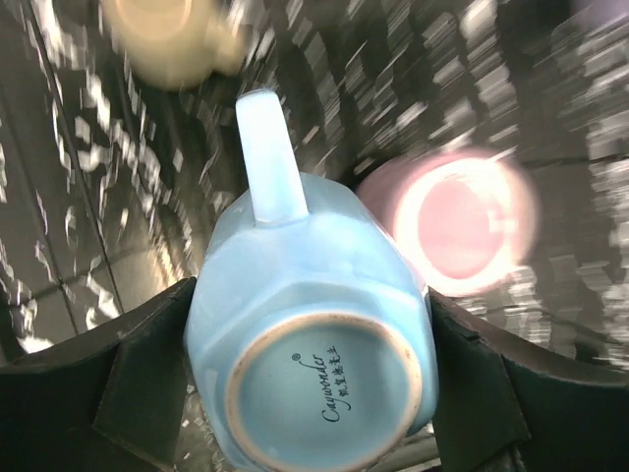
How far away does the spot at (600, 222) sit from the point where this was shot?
35.4 centimeters.
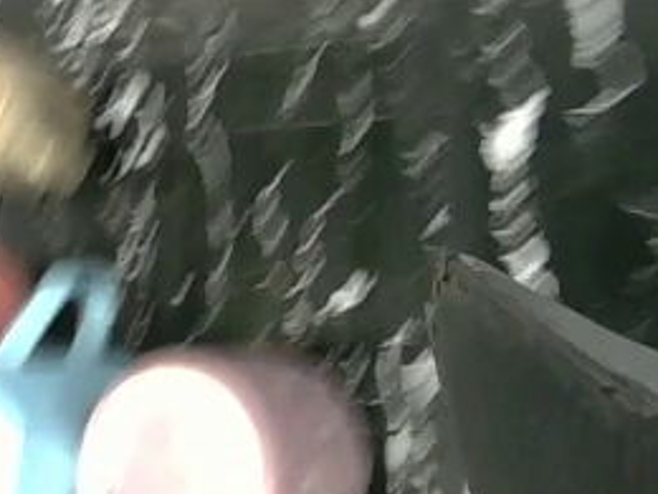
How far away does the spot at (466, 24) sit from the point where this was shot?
45.2 centimeters.
